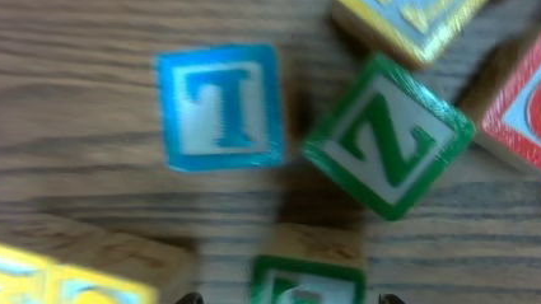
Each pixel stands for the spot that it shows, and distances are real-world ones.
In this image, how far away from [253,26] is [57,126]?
0.077 meters

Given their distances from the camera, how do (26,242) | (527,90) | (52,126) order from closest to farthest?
(527,90)
(26,242)
(52,126)

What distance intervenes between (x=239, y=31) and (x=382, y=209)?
0.232 ft

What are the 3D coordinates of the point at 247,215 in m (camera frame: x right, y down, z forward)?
(-0.007, 0.021, 0.136)

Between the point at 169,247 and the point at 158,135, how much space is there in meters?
0.038

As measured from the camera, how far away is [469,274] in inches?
4.88

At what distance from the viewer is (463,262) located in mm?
124

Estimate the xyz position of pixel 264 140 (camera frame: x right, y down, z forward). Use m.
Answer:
(-0.001, -0.003, 0.101)

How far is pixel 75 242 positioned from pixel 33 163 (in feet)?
0.126

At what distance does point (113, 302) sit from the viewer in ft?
0.372

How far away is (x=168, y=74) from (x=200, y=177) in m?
0.044

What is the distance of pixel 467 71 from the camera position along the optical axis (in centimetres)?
11.9

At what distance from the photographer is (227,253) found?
139 millimetres

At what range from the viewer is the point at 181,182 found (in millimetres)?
139

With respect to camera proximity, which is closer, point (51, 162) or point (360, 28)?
point (360, 28)

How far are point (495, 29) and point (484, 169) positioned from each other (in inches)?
1.60

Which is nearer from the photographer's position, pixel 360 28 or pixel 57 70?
pixel 360 28

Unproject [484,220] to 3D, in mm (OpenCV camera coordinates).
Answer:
(65, 21, 121)

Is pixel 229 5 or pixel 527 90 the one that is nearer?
pixel 527 90

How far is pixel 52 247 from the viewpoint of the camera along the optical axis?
0.124 metres

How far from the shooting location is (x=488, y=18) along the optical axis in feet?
0.381

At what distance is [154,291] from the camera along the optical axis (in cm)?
11.2

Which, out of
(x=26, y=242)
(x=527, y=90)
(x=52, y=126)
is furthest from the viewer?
(x=52, y=126)
